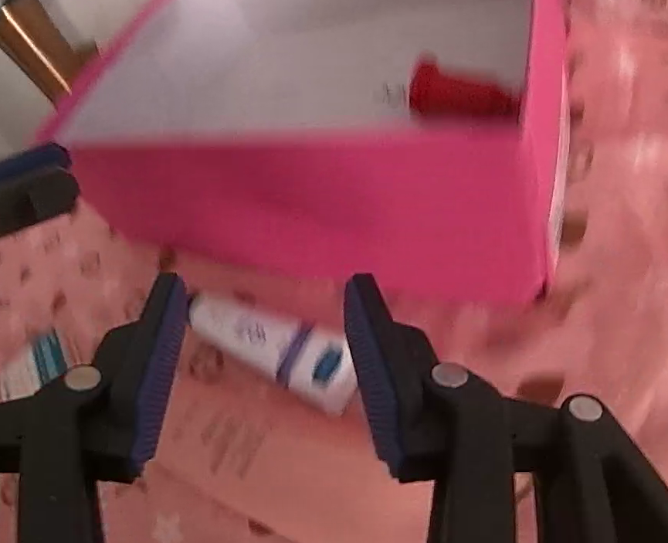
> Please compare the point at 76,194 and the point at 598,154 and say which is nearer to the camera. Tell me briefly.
It's the point at 76,194.
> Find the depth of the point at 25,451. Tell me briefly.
Somewhere near 2.3 in.
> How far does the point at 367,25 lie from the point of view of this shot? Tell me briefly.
Estimated at 13.7 in.
